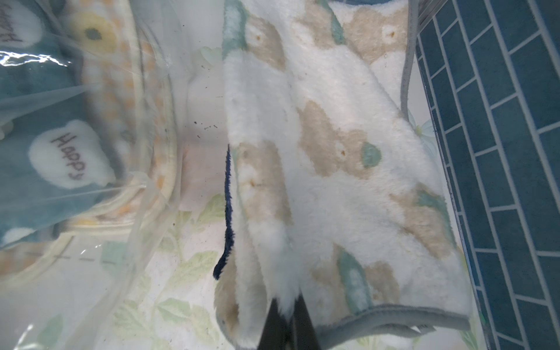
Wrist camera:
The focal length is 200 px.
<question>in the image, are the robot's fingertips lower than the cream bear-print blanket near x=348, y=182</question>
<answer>Yes.</answer>
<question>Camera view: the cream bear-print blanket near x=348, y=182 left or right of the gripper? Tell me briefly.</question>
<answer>Right.</answer>
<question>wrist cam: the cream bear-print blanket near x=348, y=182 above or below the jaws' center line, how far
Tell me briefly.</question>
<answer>Jog 1.0 cm up.</answer>
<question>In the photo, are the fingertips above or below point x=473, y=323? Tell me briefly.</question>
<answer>The fingertips appear above point x=473, y=323 in the photo.</answer>
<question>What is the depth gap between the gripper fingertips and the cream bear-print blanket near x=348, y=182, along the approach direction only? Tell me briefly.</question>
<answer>Estimated 8.9 cm.</answer>
